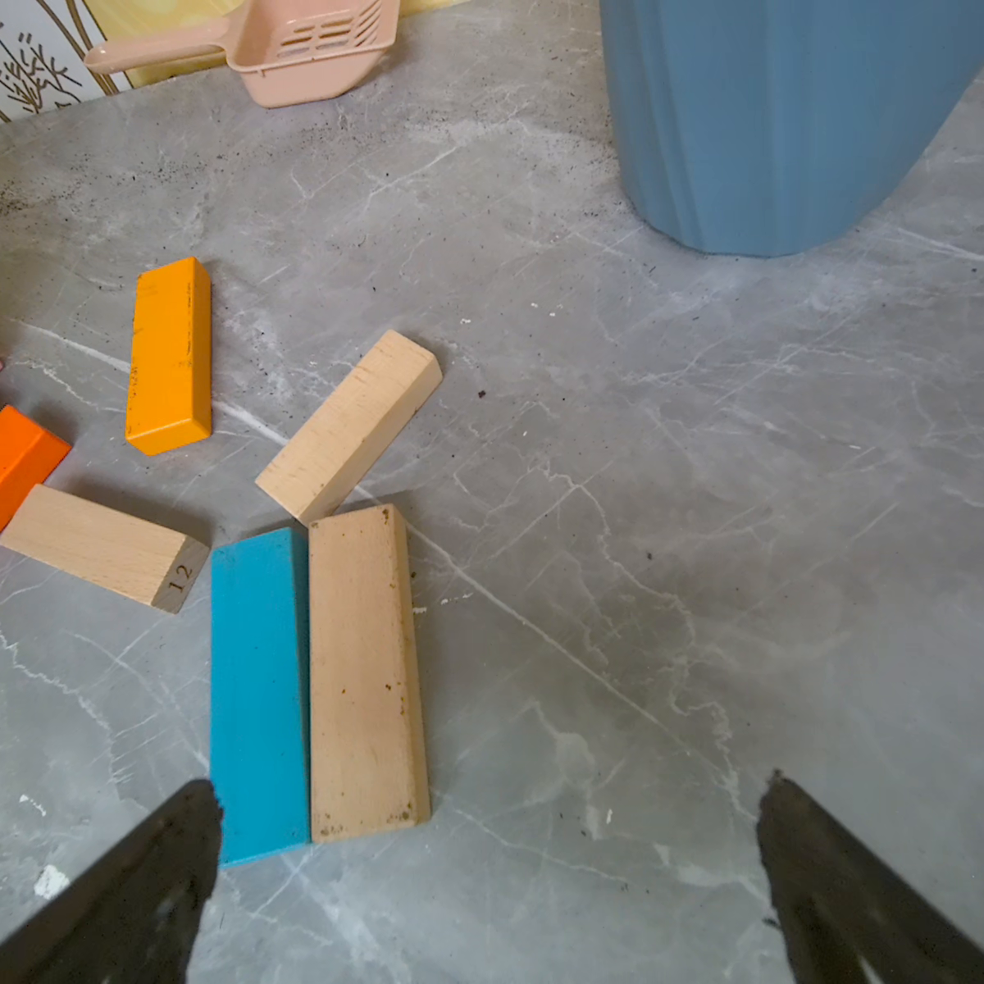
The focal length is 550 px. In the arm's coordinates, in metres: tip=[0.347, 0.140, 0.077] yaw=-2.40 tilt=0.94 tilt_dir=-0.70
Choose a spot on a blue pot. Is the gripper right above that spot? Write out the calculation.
Blue pot: pixel (779, 127)
Where the gripper would land: (522, 804)
Gap right in the picture ~ 0.087 m
Gap up in the picture ~ 0.167 m
Picture right, in the arm's axes = (cos(yaw), sin(yaw)) = (cos(-2.40), sin(-2.40)) = (-0.737, -0.675)
Picture up, in the arm's axes = (-sin(yaw), cos(yaw)) = (0.675, -0.737)
Move = gap right * picture right + gap up * picture up = 0.087 * (-0.737, -0.675) + 0.167 * (0.675, -0.737) = (0.049, -0.182) m
Goal = tip + move = (0.347, 0.140) + (0.049, -0.182) = (0.396, -0.042) m
Distance to move = sqrt(0.049**2 + (-0.182)**2) = 0.188 m
Lined up (within 0.02 m)? 0.188 >= 0.02, so no
